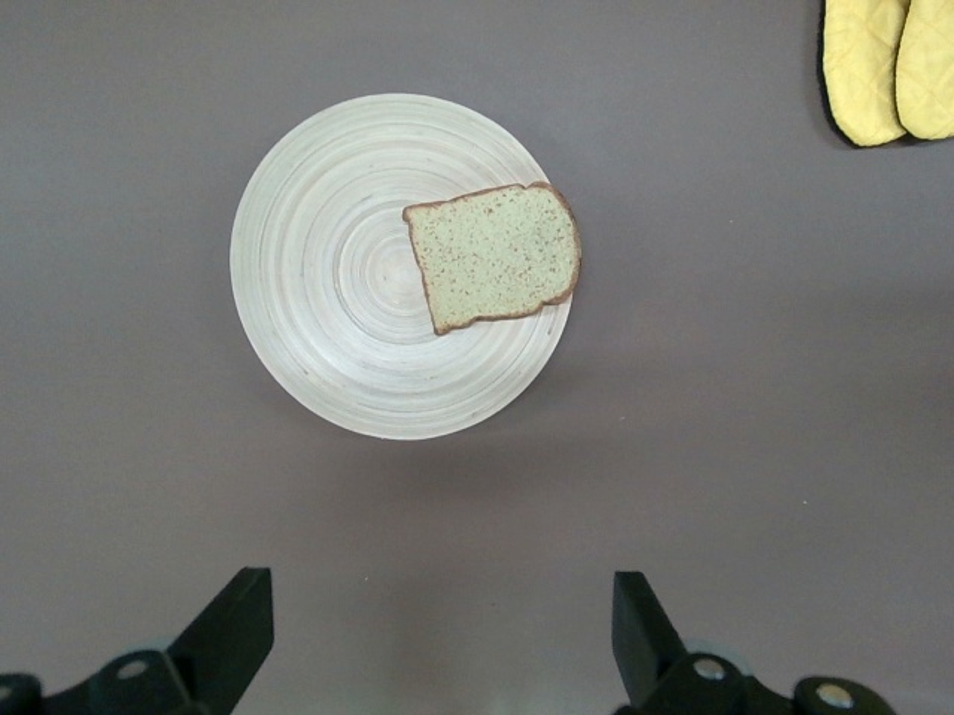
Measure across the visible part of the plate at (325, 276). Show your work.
True size ≈ 30.3 cm
Opposite edges: (363, 97), (428, 436)
Apparent size = √((428 − 363)² + (436 − 97)²) = 345 px
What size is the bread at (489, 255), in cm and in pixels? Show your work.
True size ≈ 13.8 cm
Opposite edges: (422, 270), (578, 236)
Apparent size = √((578 − 422)² + (270 − 236)²) = 160 px
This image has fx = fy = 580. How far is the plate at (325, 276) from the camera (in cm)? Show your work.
Depth = focal length × true size / apparent size = 580 × 30.3 / 345 = 50.9 cm
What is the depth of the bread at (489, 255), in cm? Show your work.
Depth = focal length × true size / apparent size = 580 × 13.8 / 160 = 50.0 cm
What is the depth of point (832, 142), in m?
0.509
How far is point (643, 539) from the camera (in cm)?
59.1
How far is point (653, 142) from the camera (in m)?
0.513
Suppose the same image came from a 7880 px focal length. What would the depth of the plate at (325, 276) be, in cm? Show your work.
Depth = focal length × true size / apparent size = 7880 × 30.3 / 345 = 692.1 cm
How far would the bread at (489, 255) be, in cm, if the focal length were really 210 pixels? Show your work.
Depth = focal length × true size / apparent size = 210 × 13.8 / 160 = 18.1 cm
